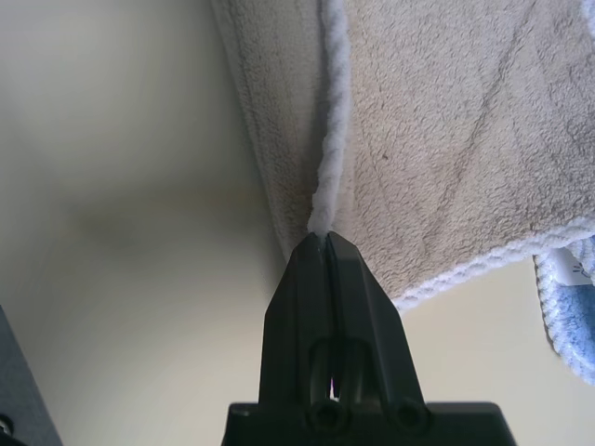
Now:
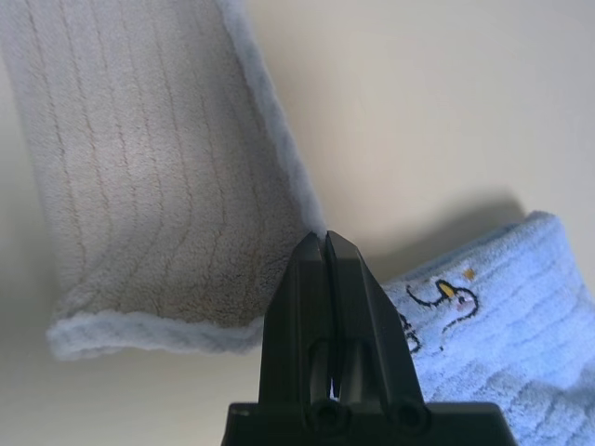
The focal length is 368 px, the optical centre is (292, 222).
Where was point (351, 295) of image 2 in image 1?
on the gripper
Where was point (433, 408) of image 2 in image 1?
on the gripper
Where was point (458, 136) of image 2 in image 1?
out of view
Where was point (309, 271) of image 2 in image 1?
on the gripper
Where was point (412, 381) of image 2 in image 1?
on the gripper
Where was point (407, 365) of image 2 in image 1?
on the gripper
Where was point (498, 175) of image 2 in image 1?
out of view
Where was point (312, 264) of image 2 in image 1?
on the gripper
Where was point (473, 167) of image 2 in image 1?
out of view
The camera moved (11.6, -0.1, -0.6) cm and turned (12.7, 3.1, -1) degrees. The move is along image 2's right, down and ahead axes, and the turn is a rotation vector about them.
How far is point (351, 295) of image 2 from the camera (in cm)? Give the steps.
Same point in image 1: it moves with the camera, so can't triangulate
Estimated depth ~ 9.2 cm
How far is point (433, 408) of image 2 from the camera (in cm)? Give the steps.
Same point in image 1: it moves with the camera, so can't triangulate
Estimated depth ~ 6.4 cm
